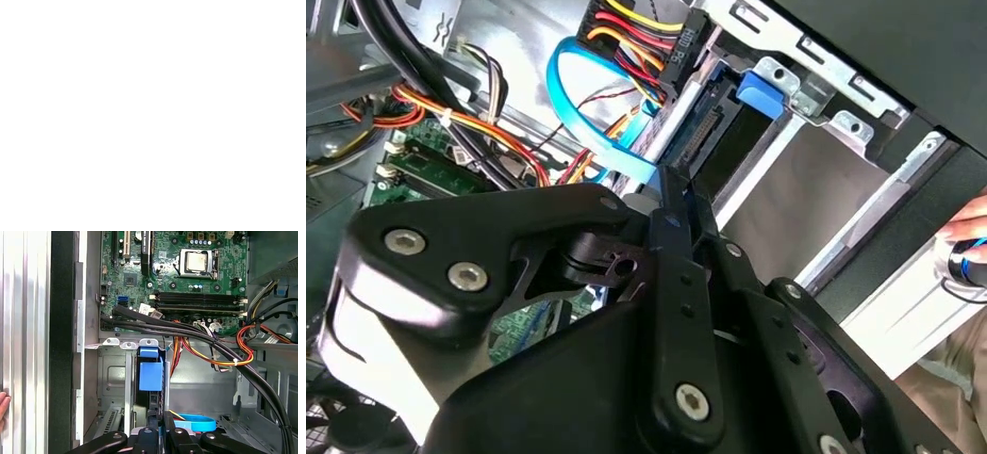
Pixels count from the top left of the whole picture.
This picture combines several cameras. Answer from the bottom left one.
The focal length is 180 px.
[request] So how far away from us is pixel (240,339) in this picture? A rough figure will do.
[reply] Roughly 11 in.
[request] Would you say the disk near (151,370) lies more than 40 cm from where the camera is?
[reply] no
